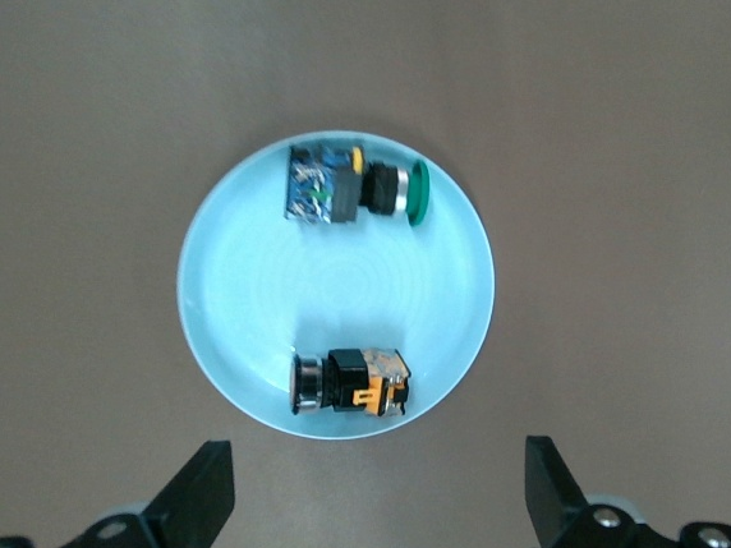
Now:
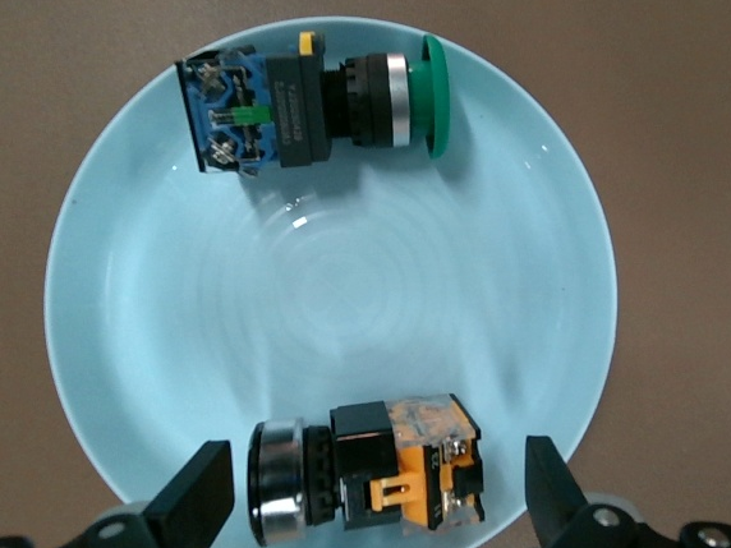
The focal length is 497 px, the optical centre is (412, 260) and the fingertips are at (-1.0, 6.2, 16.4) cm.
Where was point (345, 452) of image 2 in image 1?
[343, 375]
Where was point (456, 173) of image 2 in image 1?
[421, 230]
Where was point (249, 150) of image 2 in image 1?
[313, 210]
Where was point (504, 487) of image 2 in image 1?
[415, 399]
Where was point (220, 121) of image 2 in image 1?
[301, 195]
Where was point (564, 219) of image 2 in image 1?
[473, 264]
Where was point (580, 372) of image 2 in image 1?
[466, 346]
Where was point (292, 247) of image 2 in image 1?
[320, 258]
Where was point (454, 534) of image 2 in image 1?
[388, 419]
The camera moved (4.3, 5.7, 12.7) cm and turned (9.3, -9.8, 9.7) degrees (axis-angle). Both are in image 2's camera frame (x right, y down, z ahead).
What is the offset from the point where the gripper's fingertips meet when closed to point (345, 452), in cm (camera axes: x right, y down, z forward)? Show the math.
Same point in image 1: (343, 375)
Lens distortion: small
Corrected for the turn = (343, 375) rotated by (-9.3, 9.8, -9.7) degrees = (455, 466)
Parallax in x = 455 − 345 = 110 px
Pixels from centre = 455 − 412 = 43 px
Depth = (focal length × move right − pixels from centre × move ahead) ÷ parallax = (497 × 4.3 − 43 × 12.7) ÷ 110 = (2137.1 − 546.1) ÷ 110 = 1591 ÷ 110 = 14.5 cm
Right of the camera = (x − centre x) × depth ÷ focal length = (345 − 412) × 14.5 ÷ 497 = -2.0 cm
Down from the camera = (y − centre y) × depth ÷ focal length = (452 − 260) × 14.5 ÷ 497 = 5.6 cm
Offset = (right, down, depth) − fingertips = (-2.0, 5.6, 14.5) − (-1.0, 6.2, 16.4) = (-1.0, -0.6, -1.9) cm
Between the fingers? yes
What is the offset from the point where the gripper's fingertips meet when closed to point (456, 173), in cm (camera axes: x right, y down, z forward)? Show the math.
Same point in image 1: (421, 230)
Lens distortion: small
Corrected for the turn = (421, 230) rotated by (-9.3, 9.8, -9.7) degrees = (509, 302)
Parallax in y = 302 − 173 = 129 px
Pixels from centre = 302 − 260 = 42 px
Depth = (focal length × move down − pixels from centre × move ahead) ÷ parallax = (497 × 5.7 − 42 × 12.7) ÷ 129 = (2832.9 − 533.4) ÷ 129 = 2299.5 ÷ 129 = 17.8 cm
Right of the camera = (x − centre x) × depth ÷ focal length = (456 − 412) × 17.8 ÷ 497 = 1.6 cm
Down from the camera = (y − centre y) × depth ÷ focal length = (173 − 260) × 17.8 ÷ 497 = -3.1 cm
Offset = (right, down, depth) − fingertips = (1.6, -3.1, 17.8) − (-1.0, 6.2, 16.4) = (2.6, -9.3, 1.4) cm
Between the fingers? no
